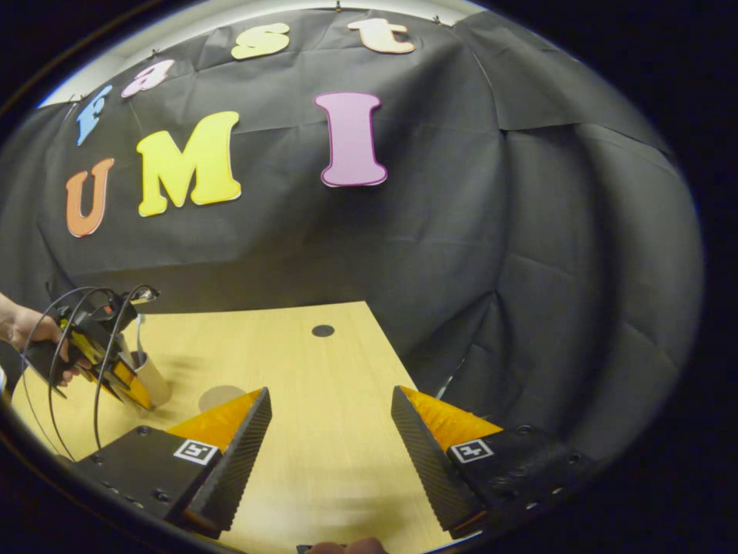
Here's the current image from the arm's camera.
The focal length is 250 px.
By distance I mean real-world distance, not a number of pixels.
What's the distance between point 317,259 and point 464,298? 46.1 centimeters.
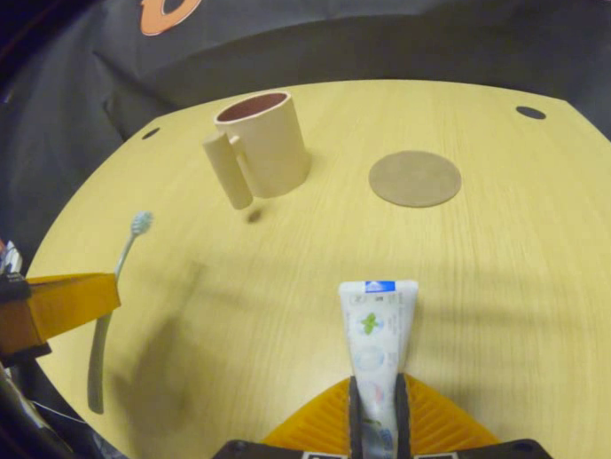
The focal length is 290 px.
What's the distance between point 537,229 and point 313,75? 55.8 centimeters.
